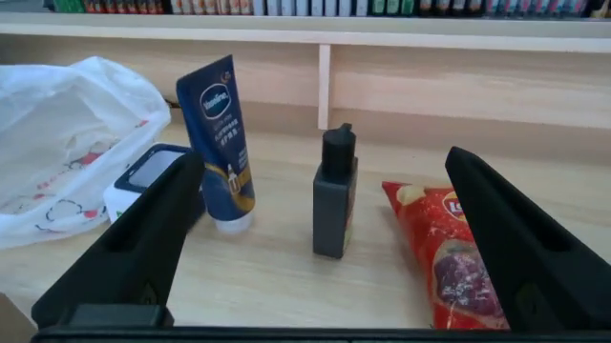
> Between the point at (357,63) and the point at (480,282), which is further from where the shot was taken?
point at (357,63)
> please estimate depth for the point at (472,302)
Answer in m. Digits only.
0.230
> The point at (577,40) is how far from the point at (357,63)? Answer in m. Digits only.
0.324
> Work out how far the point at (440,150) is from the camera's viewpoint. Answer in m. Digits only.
0.524
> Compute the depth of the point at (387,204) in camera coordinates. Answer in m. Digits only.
0.420
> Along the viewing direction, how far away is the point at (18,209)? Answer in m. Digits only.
0.429
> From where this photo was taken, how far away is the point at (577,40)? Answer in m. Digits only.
0.422
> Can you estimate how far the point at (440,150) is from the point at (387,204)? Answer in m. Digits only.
0.177
